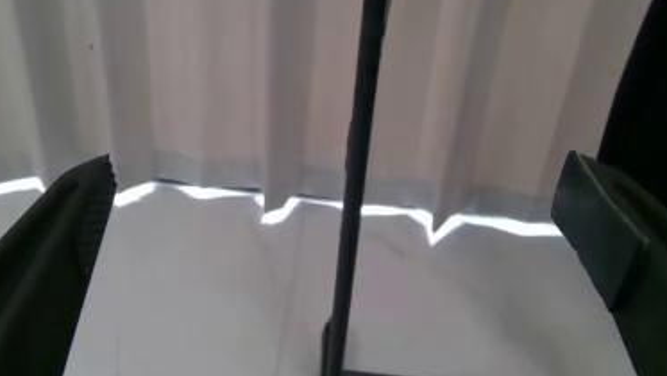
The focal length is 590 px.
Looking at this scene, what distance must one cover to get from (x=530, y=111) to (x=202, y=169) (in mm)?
806

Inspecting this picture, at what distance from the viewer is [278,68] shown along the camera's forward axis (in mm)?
1290

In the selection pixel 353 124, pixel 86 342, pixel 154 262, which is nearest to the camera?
pixel 353 124

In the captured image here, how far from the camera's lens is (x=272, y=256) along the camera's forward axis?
1285mm

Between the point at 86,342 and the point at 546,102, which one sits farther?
the point at 546,102

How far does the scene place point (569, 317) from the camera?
47.60 inches

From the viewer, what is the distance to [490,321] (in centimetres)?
118.0

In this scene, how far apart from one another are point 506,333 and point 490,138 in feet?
1.594

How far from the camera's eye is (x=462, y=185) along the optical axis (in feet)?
4.706

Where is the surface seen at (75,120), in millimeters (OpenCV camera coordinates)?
(-632, -164, 1375)

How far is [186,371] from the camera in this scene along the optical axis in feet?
3.184

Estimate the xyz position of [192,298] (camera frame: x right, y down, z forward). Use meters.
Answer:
(-0.282, 0.220, 1.134)

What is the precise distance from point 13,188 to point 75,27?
442 mm

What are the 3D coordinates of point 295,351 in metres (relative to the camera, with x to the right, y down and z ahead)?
(-0.069, 0.297, 1.045)

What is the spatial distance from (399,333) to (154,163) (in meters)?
0.763

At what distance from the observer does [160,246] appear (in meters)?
1.266

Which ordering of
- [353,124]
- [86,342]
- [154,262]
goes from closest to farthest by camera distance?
[353,124] → [86,342] → [154,262]

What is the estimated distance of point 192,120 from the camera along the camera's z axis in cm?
141.9

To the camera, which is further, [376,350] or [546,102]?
[546,102]

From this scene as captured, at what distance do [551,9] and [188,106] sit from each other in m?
0.844

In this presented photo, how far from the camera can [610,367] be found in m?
1.102

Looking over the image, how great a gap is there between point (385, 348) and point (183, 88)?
2.500 ft
